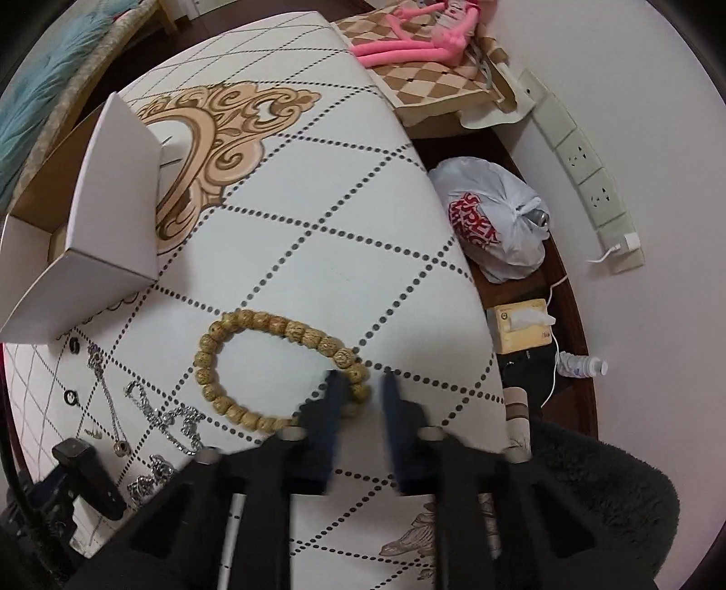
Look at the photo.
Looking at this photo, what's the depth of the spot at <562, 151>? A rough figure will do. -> 37 centimeters
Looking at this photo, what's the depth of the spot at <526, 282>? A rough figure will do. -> 56 centimeters
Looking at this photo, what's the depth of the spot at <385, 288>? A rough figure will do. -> 14 centimeters
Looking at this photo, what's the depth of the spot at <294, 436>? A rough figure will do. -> 8 centimeters
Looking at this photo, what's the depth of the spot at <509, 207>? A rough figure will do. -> 42 centimeters
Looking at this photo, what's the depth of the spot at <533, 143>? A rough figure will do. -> 44 centimeters
